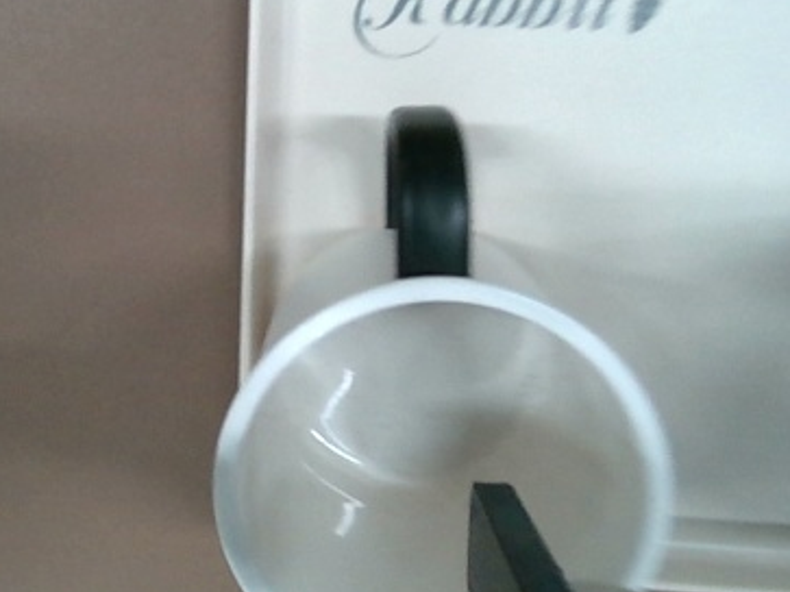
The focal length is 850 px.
> Which of the cup or the black handle would a wiper moving downward from the image's top border reach sooner?
The black handle.
> If a level laser beam moves upward across the image from its bottom, which of the black handle or the cup does it cross first?
The cup.
